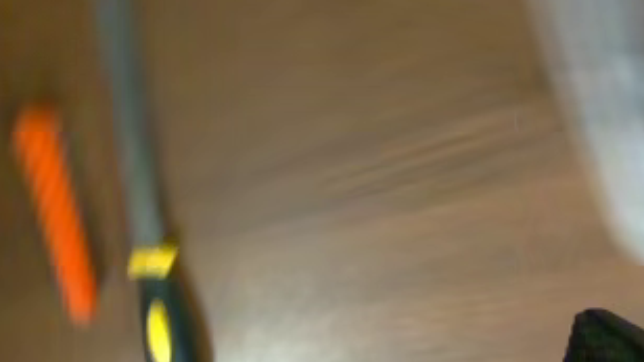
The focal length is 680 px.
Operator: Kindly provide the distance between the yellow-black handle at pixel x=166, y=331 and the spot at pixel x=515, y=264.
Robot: 19.4 cm
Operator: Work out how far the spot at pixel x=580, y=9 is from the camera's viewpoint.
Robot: 28.7 cm
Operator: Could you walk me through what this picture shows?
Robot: It is a blurry close view of a brown, wood-like surface. On the left are a short orange object and a long grey-shafted tool with a black and yellow handle. A pale, whitish object sits at the right edge, and something black pokes in at the bottom right corner.
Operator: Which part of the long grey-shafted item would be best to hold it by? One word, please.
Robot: Handle
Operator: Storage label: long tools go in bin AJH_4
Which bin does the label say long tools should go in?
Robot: The label says long tools go in bin AJH_4.
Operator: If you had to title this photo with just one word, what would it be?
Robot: Tabletop
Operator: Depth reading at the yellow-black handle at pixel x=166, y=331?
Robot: 39.2 cm
